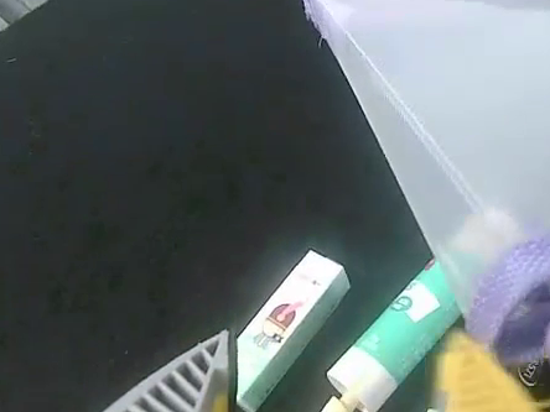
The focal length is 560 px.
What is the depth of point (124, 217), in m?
0.277
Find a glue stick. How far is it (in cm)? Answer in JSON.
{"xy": [423, 311], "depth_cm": 18.7}
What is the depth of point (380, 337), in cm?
18.5
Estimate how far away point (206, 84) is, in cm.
31.8
